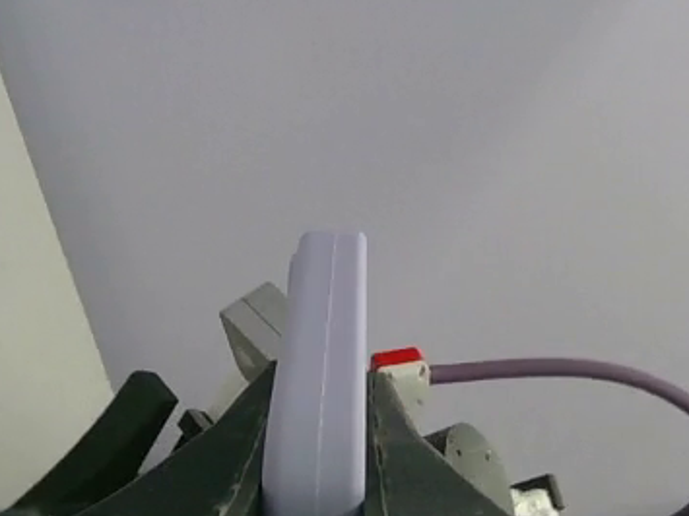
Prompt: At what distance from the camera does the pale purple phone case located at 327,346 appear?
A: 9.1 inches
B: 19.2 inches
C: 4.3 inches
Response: C

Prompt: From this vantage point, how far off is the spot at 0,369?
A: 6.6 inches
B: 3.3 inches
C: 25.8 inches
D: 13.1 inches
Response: C

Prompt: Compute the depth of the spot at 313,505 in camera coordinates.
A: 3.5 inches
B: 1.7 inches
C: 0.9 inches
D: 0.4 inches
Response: A

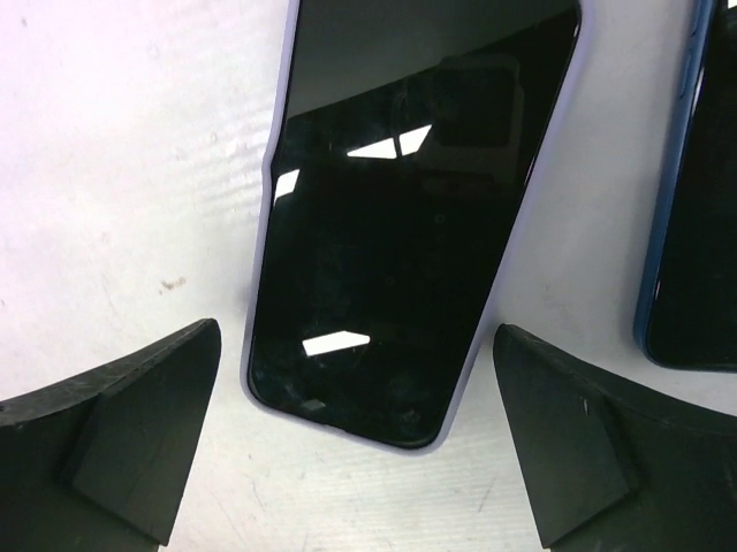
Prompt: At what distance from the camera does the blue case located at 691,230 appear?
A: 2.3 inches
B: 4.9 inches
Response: B

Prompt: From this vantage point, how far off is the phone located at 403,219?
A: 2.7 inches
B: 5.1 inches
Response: B

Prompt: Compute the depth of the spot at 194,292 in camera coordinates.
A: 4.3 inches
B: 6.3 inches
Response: B

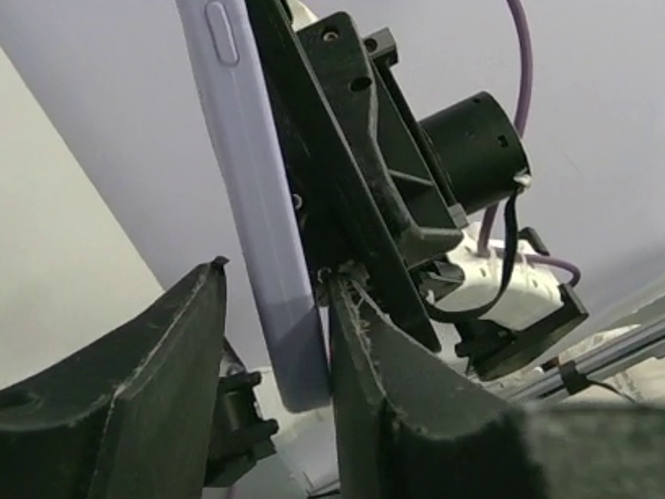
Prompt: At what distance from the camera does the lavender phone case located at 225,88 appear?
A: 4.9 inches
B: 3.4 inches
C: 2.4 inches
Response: A

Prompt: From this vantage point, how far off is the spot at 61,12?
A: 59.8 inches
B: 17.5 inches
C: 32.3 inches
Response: C

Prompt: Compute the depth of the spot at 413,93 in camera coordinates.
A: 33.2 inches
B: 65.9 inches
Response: A

